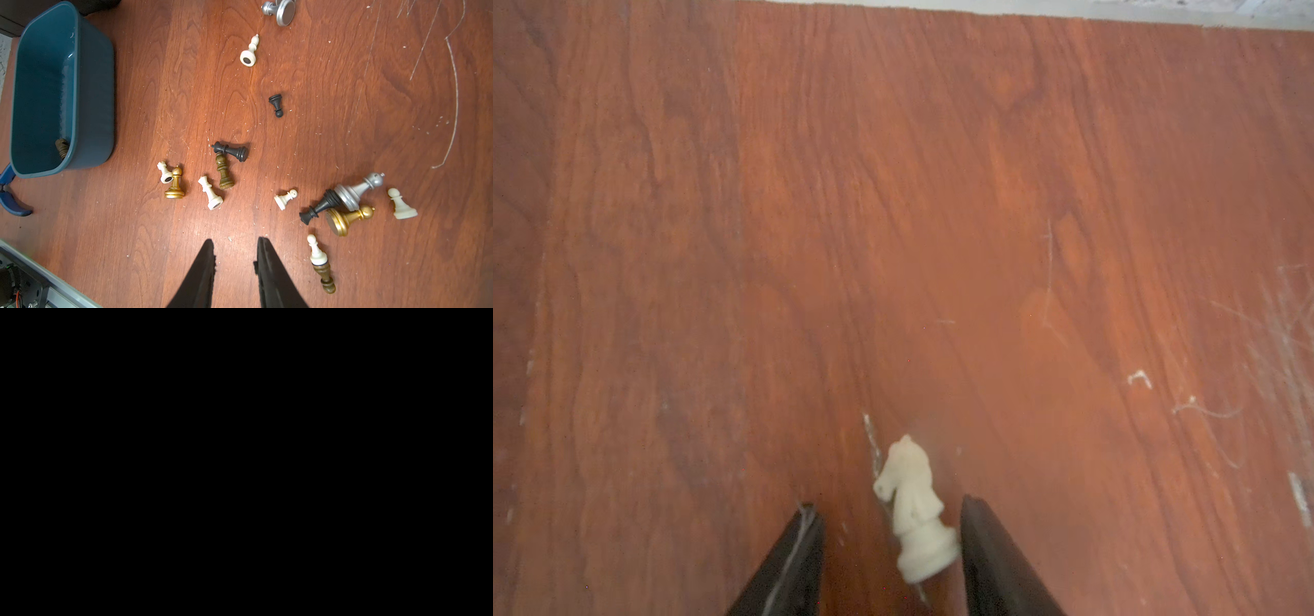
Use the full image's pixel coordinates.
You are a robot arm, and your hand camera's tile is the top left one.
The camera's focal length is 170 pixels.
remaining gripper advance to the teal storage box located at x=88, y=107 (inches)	7
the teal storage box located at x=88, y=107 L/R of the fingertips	left
